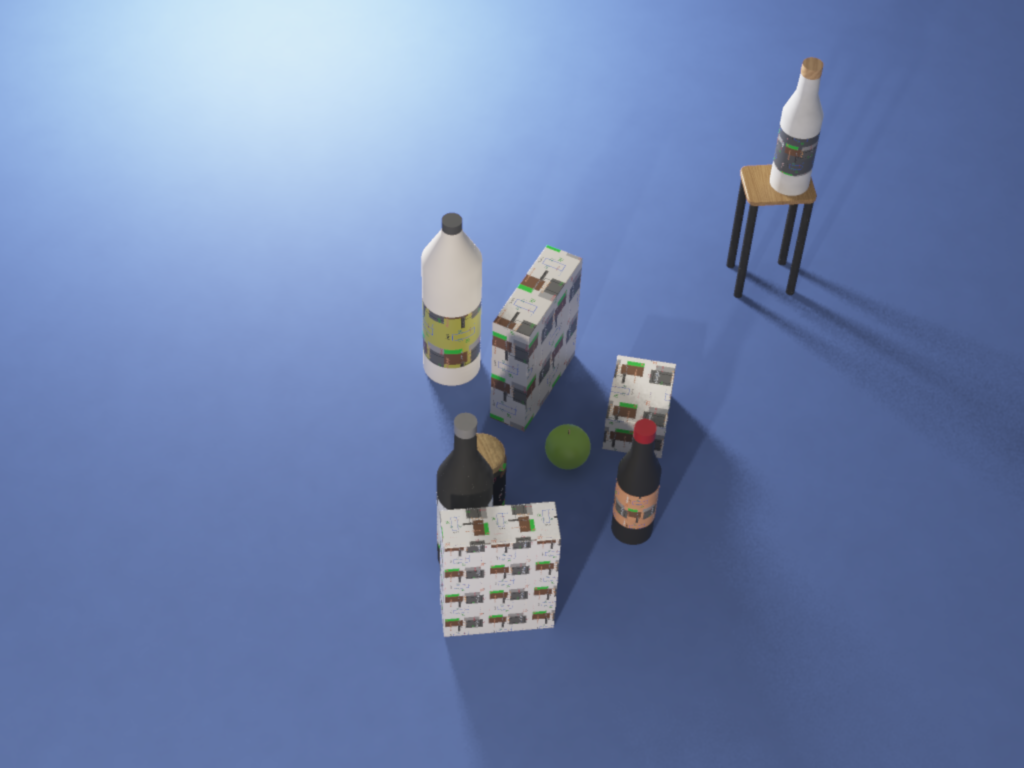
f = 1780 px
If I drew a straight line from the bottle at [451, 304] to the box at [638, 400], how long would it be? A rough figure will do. Best guess: 31 cm.
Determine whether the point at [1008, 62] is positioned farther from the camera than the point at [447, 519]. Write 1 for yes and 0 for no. 1
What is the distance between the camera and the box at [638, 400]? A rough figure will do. Somewhere near 262 cm.
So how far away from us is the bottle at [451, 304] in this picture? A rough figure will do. Roughly 258 cm.
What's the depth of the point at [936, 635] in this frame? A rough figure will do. Estimated at 246 cm.
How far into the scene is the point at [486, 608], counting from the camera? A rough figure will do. The point at [486, 608] sits about 239 cm away.
